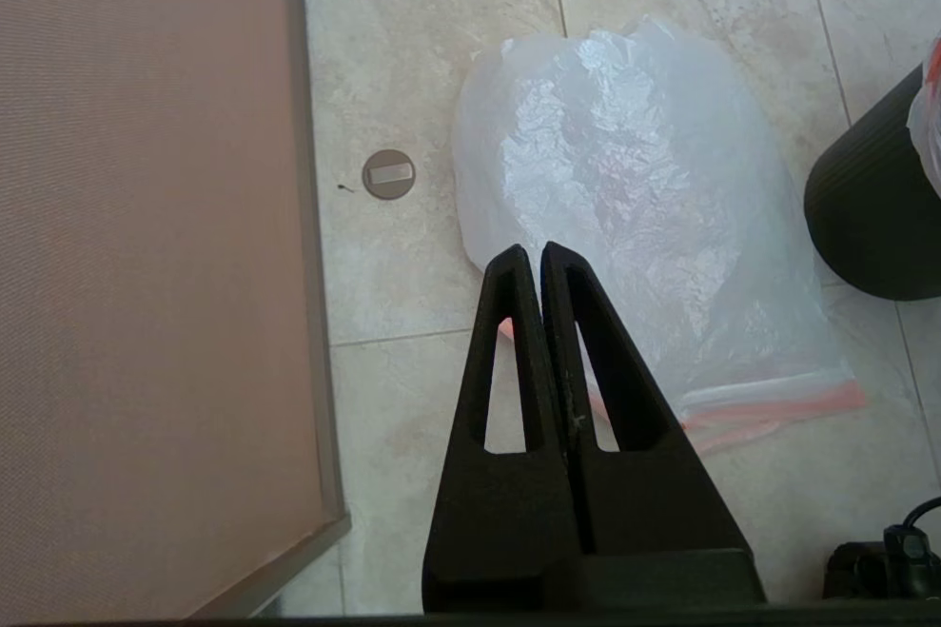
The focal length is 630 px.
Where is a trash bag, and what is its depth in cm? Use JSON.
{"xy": [617, 157], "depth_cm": 53.9}
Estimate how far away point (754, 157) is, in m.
0.579
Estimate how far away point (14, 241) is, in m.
0.264
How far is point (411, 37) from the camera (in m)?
0.739
